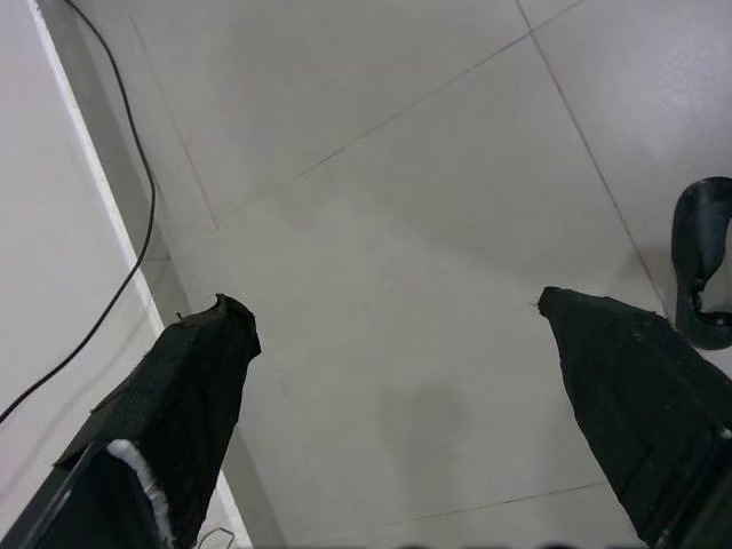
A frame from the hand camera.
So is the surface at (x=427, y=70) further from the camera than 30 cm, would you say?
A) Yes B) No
A)
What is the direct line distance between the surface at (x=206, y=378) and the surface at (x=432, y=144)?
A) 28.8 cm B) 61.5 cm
B)
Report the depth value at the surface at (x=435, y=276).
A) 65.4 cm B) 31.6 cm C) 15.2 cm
A)
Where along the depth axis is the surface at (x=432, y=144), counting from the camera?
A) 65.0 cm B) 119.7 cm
A)
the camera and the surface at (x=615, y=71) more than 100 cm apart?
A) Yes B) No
B)
